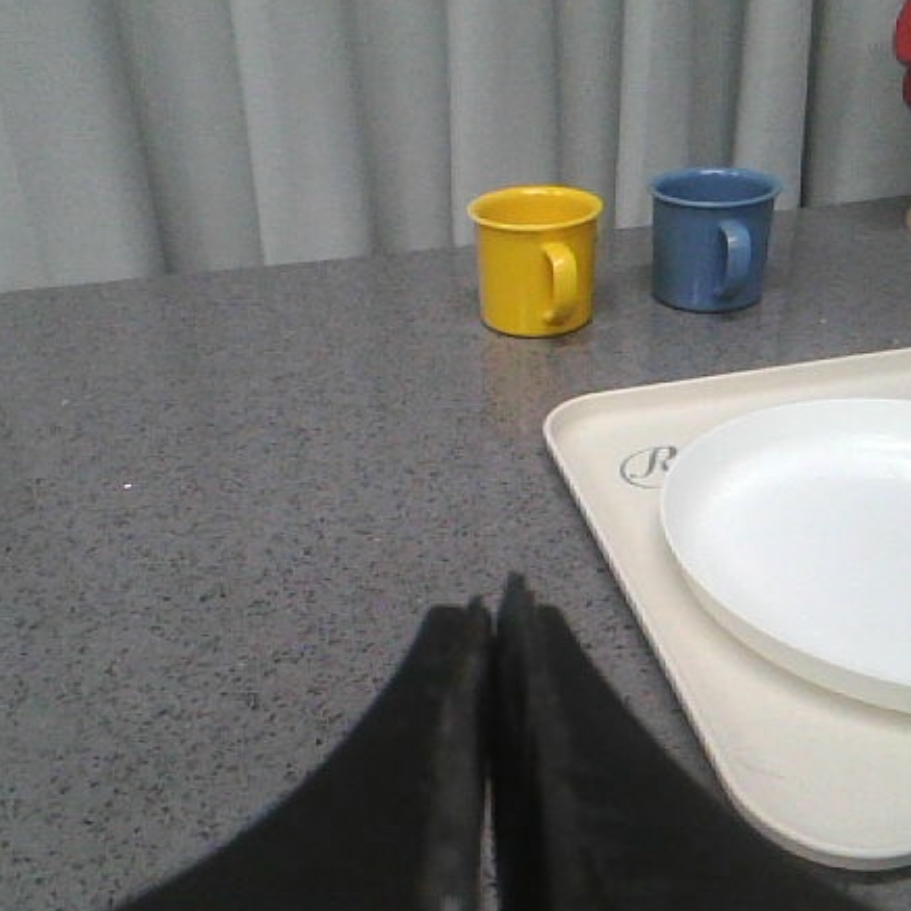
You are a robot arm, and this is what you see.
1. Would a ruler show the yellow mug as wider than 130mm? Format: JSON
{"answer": false}
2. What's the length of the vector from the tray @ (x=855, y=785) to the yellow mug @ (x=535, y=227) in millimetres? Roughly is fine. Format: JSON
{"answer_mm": 344}
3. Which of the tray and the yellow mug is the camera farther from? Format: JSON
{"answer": "yellow mug"}
